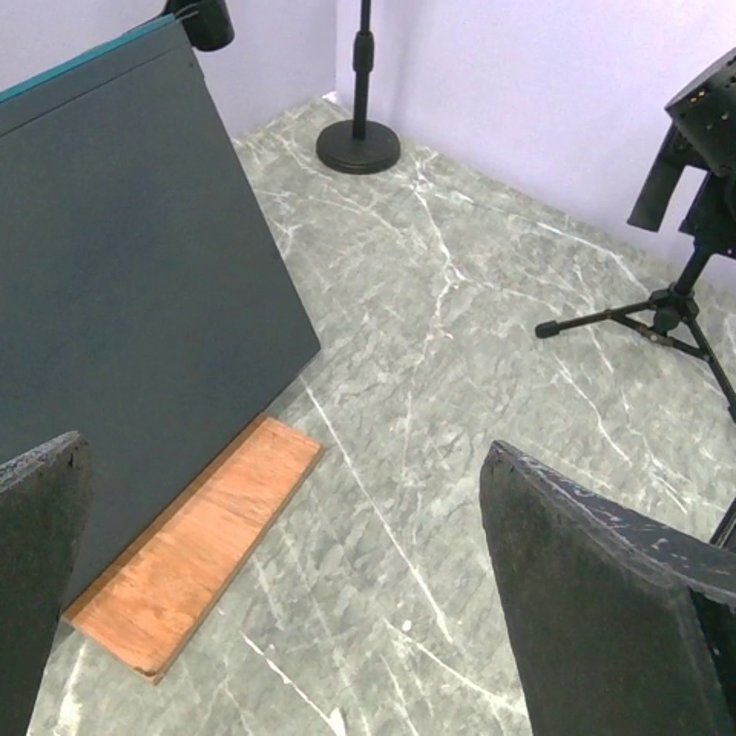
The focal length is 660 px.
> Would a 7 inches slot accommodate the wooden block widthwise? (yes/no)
Yes.
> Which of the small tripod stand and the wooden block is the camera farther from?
It would be the small tripod stand.
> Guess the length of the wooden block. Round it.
Looks like 8 inches.
